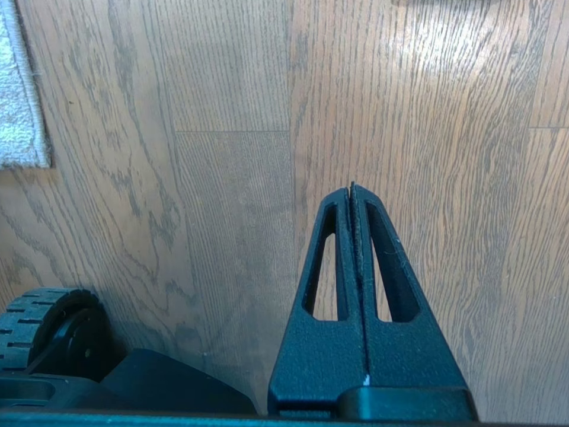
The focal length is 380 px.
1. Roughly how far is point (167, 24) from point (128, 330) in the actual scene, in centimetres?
38.6 centimetres
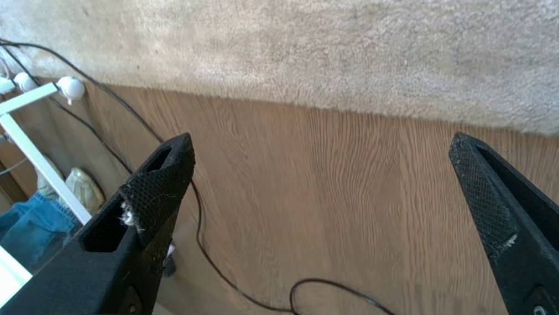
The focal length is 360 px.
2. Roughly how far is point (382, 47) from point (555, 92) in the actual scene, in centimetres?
15.2 centimetres
